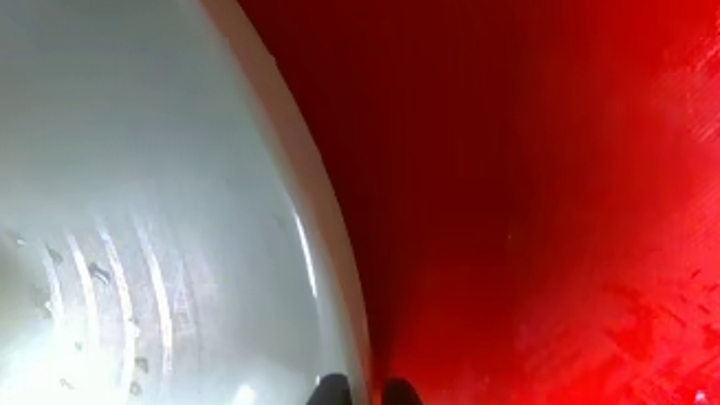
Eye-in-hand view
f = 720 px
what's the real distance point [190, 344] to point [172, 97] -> Around 4.1 cm
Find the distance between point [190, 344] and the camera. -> Around 11.5 cm
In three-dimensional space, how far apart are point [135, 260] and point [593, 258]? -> Around 6.8 cm
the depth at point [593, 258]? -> Around 8.6 cm
